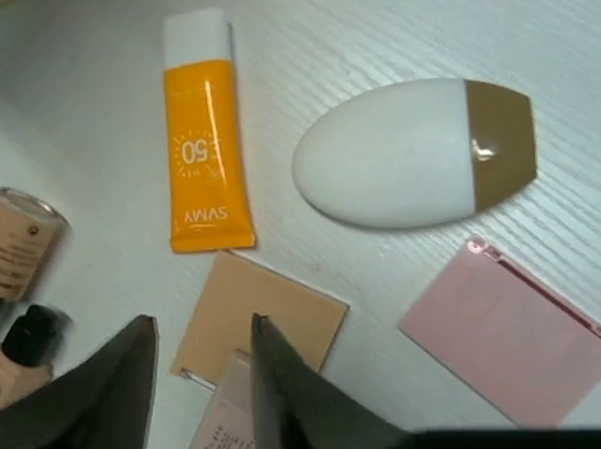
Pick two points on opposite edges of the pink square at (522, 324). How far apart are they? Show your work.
Physical size ≈ 5.0 cm
Endpoints: (473, 386), (550, 290)
Apparent size = sqrt((550 - 473)^2 + (386 - 290)^2) = 123 px
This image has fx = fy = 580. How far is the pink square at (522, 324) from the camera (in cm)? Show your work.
Depth = focal length * physical size / apparent size = 580 * 5.0 / 123 = 23.6 cm
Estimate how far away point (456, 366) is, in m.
0.24
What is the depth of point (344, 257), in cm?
26.9
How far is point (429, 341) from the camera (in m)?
0.25
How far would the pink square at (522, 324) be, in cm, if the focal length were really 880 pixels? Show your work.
Depth = focal length * physical size / apparent size = 880 * 5.0 / 123 = 35.8 cm
